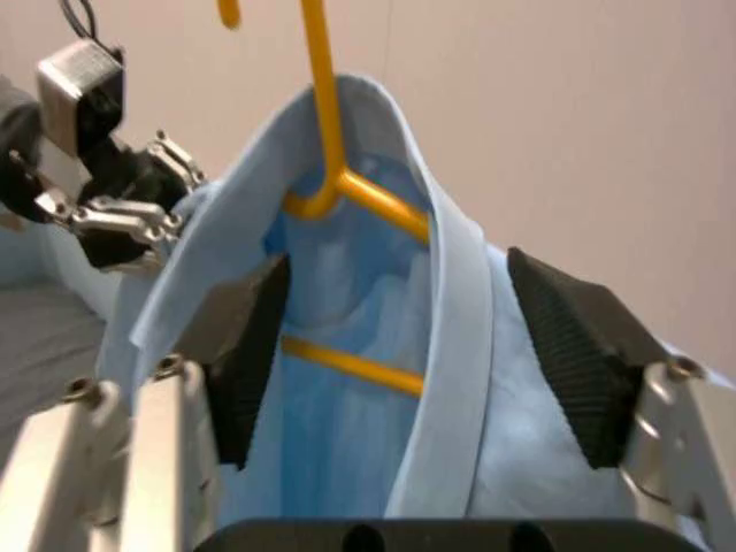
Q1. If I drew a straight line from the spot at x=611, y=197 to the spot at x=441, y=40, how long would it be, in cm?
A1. I'd say 33.4 cm.

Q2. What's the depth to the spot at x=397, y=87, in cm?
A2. Its depth is about 68.9 cm.

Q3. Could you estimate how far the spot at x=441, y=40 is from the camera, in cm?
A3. I'd estimate 63.7 cm.

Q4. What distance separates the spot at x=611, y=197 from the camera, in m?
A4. Estimated at 0.576 m.

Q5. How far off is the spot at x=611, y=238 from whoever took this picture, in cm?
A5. The depth is 58.9 cm.

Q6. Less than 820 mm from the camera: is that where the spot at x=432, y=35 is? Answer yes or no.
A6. Yes.

